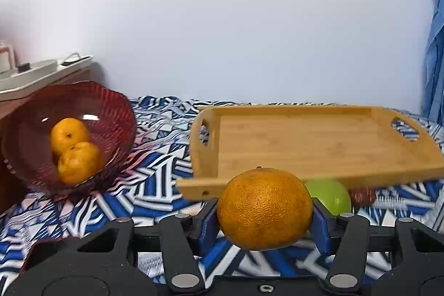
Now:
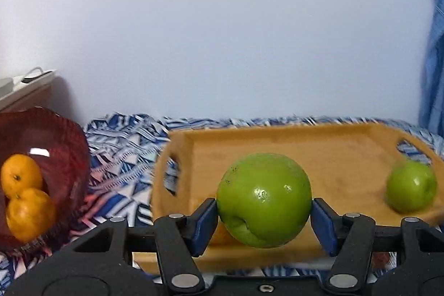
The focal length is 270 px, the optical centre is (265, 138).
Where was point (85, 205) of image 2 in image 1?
[127, 160]
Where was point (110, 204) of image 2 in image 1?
[150, 159]
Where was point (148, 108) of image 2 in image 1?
[177, 91]
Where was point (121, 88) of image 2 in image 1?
[153, 73]
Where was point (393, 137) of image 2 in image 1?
[390, 117]
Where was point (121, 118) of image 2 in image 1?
[152, 99]
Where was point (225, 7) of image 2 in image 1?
[247, 6]
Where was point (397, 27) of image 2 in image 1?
[399, 25]
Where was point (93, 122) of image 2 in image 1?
hidden
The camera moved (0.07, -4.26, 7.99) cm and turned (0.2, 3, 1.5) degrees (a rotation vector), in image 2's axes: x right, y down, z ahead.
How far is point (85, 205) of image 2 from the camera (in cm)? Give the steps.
Match in image 1: (127, 160)
Lens distortion: too large to triangulate
Depth ≈ 27.0 cm
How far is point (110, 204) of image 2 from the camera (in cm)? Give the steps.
Match in image 1: (150, 159)
Lens distortion: too large to triangulate
Depth ≈ 27.6 cm
